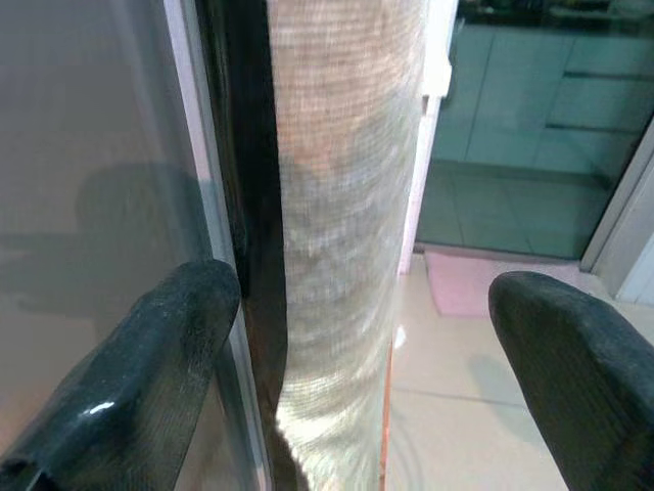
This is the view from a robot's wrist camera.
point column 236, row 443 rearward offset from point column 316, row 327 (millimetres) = 31
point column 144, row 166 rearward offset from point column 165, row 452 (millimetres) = 38
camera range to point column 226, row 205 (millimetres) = 97
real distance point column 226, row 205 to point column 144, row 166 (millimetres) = 25
